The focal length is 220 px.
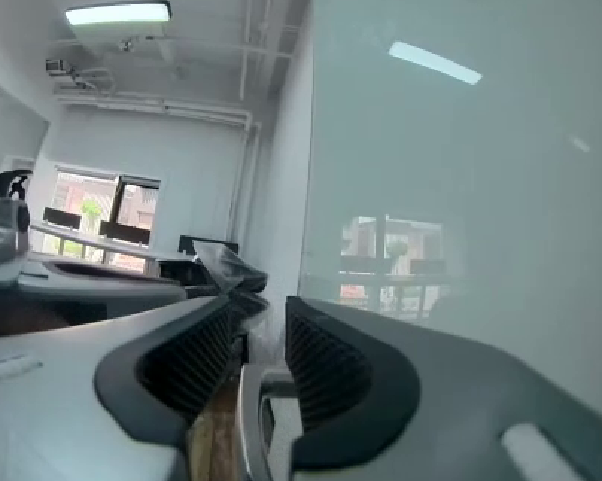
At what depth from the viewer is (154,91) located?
2457 millimetres

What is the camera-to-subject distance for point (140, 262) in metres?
2.69

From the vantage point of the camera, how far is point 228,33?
1.92 meters

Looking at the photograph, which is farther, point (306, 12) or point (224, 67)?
point (224, 67)

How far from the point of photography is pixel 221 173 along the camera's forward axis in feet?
9.53

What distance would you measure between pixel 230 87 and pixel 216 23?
40.79 inches

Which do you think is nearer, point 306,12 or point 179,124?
point 306,12

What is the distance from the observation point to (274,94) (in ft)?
9.92

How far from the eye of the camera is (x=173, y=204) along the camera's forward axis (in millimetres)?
2747

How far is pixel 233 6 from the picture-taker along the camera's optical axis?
61.09 inches

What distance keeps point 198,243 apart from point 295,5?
2.53 meters

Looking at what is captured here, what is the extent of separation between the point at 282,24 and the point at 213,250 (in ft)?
7.55

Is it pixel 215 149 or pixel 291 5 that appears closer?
pixel 291 5

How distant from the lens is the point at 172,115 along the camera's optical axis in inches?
104.66

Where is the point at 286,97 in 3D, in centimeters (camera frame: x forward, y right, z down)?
(226.0, -11.9, -164.0)

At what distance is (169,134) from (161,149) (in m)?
0.26

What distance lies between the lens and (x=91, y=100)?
201.7 centimetres

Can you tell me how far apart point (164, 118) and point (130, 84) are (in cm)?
88.1

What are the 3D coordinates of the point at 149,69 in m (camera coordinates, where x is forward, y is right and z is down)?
(2.331, -2.315, -2.609)

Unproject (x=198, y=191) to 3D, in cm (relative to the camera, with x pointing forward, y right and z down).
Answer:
(283.3, -140.3, -64.8)

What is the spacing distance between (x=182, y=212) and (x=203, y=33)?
8.006 feet
